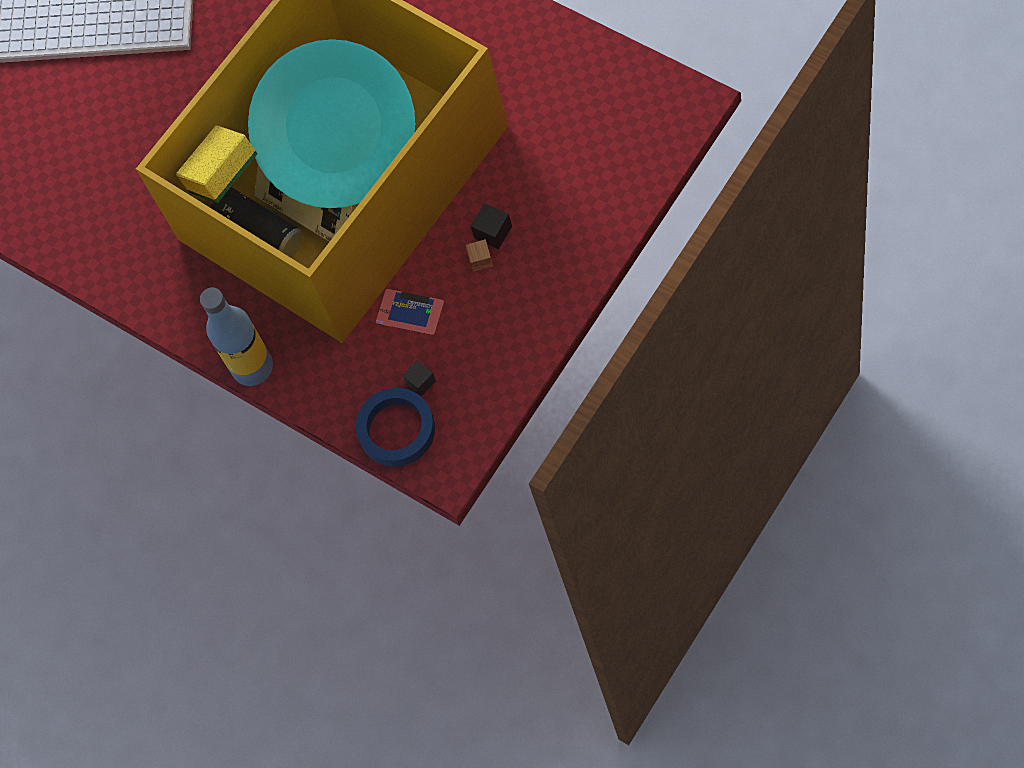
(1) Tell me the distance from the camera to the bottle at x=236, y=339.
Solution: Roughly 9.9 feet.
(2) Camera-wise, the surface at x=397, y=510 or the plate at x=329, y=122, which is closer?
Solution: The plate at x=329, y=122.
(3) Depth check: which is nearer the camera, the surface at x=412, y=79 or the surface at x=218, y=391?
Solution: The surface at x=412, y=79.
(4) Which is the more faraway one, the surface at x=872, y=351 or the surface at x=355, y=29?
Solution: The surface at x=872, y=351.
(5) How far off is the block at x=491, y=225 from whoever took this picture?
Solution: Roughly 10.4 feet.
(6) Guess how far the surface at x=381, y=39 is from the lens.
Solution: Roughly 10.7 feet.
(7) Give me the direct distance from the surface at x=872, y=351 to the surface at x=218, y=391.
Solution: Roughly 3.8 feet.
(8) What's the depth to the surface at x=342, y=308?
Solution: Roughly 10.2 feet.
